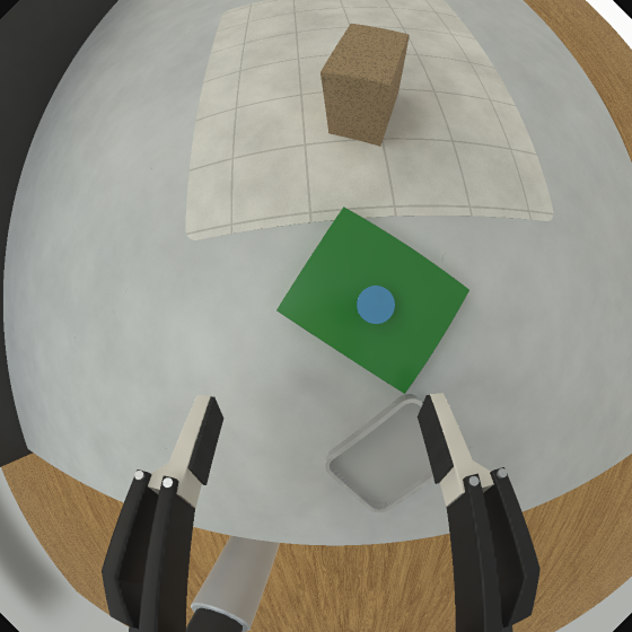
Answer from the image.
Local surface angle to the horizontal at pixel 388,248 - 0 deg
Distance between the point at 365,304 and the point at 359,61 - 147 mm
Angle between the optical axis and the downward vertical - 7 deg
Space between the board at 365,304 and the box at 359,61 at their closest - 61 mm
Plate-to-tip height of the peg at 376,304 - 6 mm
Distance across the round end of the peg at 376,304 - 22 mm
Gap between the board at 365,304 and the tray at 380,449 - 5 mm
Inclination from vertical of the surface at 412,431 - 90 deg
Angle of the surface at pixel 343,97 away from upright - 0 deg
